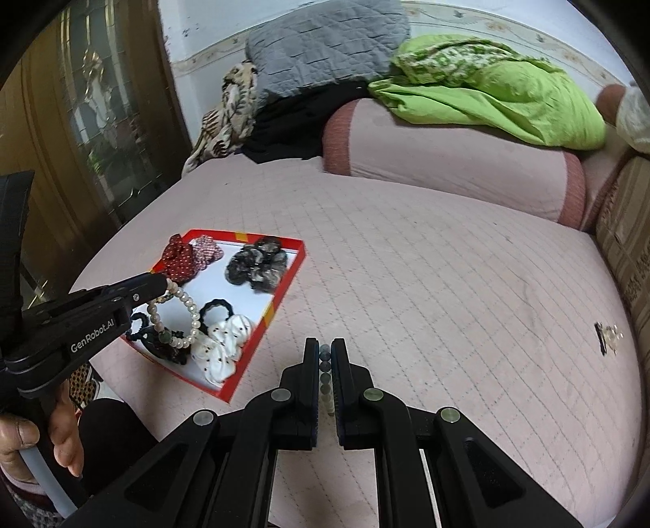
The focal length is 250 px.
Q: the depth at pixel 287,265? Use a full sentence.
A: In camera coordinates, pixel 287,265 has a depth of 39.3 cm.
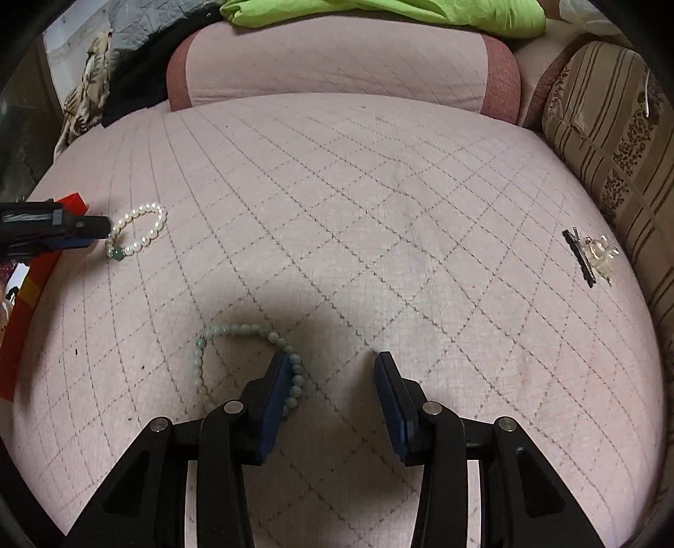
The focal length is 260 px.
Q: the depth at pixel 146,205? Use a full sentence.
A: In camera coordinates, pixel 146,205 has a depth of 20.3 cm.
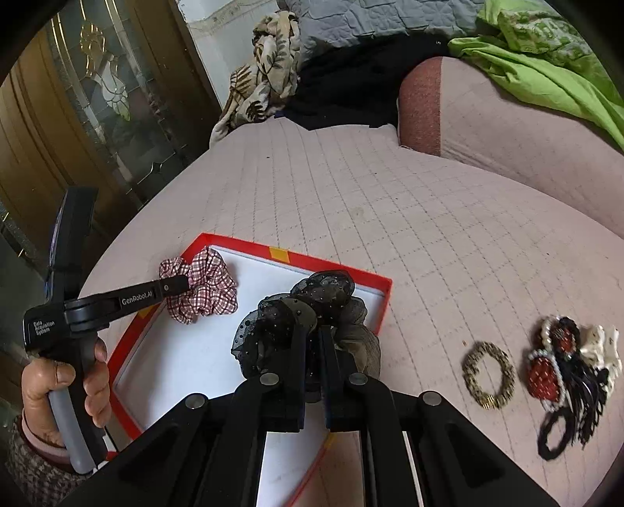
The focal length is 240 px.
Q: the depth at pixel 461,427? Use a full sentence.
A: In camera coordinates, pixel 461,427 has a depth of 4.7 cm.
